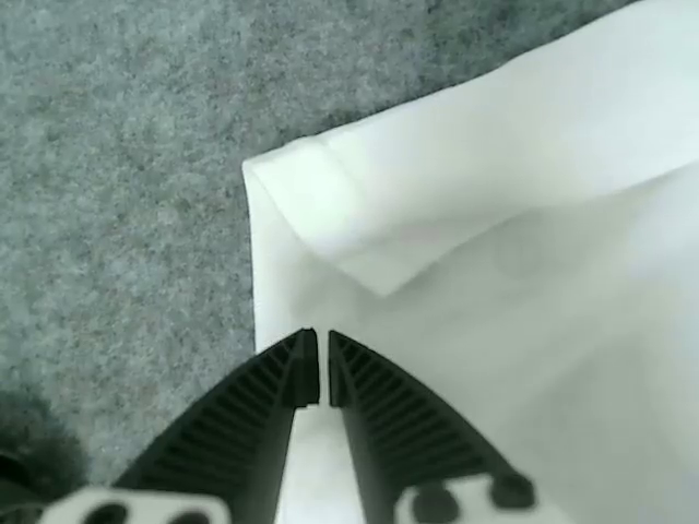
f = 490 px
the white shirt at pixel (490, 218) camera depth	0.130 m
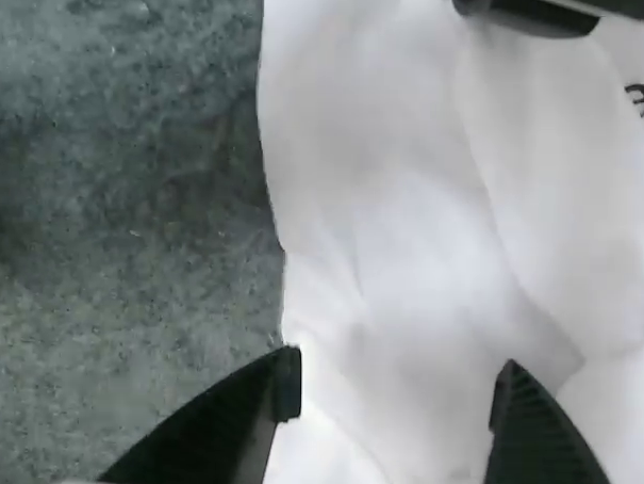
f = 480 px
the point at (474, 440) camera depth	0.205 m
